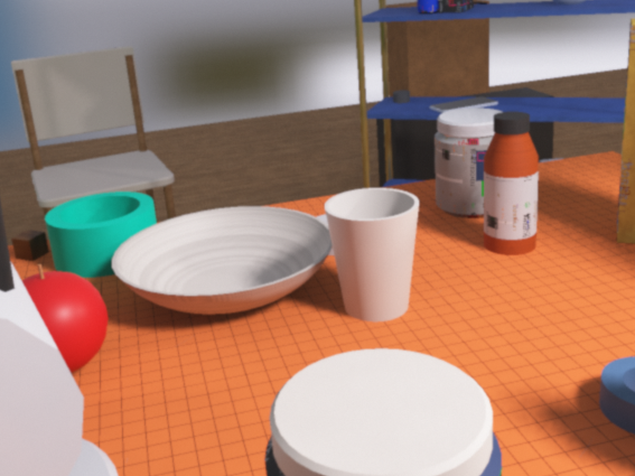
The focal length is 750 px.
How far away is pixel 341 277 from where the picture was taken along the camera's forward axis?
0.571 meters

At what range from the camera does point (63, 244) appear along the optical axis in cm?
67.5

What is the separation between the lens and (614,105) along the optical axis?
5.900 feet

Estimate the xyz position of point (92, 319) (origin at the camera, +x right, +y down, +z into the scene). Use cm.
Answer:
(-15.3, 5.6, 51.0)

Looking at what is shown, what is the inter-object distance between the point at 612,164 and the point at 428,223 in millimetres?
274

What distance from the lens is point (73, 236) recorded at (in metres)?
0.667

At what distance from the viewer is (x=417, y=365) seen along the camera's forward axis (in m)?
0.297

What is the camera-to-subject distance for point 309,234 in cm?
66.6

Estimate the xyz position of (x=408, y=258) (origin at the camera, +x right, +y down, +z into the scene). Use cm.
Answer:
(6.7, 1.5, 55.7)

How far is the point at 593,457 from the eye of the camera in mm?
417

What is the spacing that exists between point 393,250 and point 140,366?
0.650 feet

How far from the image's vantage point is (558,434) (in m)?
0.437

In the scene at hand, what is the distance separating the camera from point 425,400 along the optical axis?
0.276 metres

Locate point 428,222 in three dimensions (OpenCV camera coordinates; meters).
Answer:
(0.110, -0.016, 0.749)
